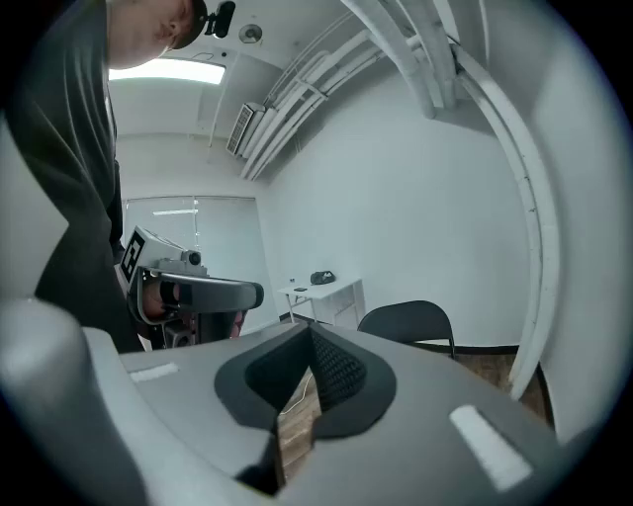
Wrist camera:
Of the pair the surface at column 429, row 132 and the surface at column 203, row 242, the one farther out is the surface at column 203, row 242.
